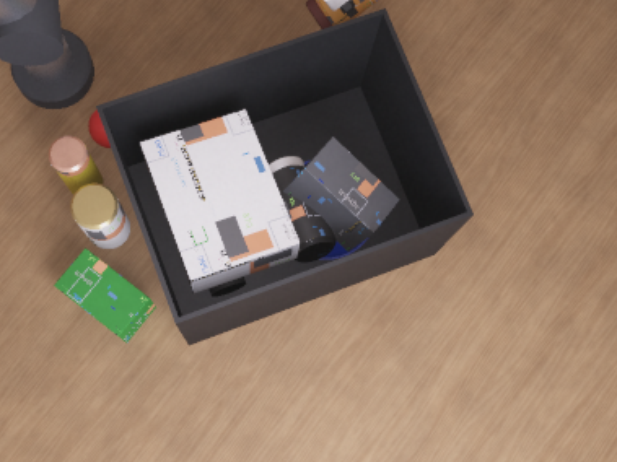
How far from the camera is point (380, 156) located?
50.17 inches

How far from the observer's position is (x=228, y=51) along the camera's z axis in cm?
130.6

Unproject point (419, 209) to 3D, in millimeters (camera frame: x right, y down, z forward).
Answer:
(165, -31, 1218)

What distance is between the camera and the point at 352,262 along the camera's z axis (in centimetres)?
102.8

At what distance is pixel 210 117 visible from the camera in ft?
3.90

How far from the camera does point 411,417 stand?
3.853 feet

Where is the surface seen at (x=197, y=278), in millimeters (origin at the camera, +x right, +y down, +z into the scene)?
(-142, 62, 1019)

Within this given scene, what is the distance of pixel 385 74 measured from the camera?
3.826 feet

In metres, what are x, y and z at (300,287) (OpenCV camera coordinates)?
(-0.011, 0.075, 1.055)

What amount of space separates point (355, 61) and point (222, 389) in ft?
1.71

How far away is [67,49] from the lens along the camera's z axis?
1.21 m

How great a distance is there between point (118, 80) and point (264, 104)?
24.5 centimetres

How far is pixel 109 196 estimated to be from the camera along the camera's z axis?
3.621 feet

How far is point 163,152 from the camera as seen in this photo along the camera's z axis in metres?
1.08

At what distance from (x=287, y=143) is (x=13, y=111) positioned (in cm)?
42.8
